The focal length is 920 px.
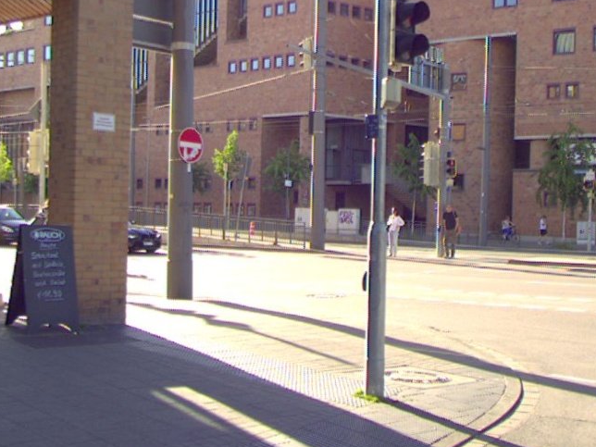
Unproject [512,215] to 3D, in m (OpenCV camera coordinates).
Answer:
(14.57, -0.55, 63.18)

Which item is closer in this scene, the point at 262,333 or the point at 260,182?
the point at 262,333

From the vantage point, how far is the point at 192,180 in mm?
74309

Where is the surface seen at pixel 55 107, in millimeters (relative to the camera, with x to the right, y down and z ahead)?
(-2936, -1344, 11007)

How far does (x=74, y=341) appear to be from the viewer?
9348 millimetres

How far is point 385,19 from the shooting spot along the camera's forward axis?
7679 mm

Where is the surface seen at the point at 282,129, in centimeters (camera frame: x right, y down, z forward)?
(-121, -708, 7135)

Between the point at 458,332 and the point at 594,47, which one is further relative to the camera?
the point at 594,47

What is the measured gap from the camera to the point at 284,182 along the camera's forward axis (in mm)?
63945

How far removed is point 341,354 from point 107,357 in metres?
2.45

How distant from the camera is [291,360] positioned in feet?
29.5

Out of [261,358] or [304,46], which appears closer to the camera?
[261,358]

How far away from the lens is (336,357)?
940cm

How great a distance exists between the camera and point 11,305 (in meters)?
10.3

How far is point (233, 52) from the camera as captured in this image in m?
71.5

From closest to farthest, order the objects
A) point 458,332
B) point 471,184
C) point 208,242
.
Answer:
point 458,332 < point 208,242 < point 471,184

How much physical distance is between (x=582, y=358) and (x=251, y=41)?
62.4m

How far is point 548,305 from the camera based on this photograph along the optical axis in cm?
1576

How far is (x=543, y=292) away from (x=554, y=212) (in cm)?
4209

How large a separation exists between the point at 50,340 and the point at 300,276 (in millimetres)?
13001

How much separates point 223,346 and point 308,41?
1770 centimetres

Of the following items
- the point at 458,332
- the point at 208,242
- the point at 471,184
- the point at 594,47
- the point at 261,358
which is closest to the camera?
the point at 261,358

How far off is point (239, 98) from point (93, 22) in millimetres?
60797
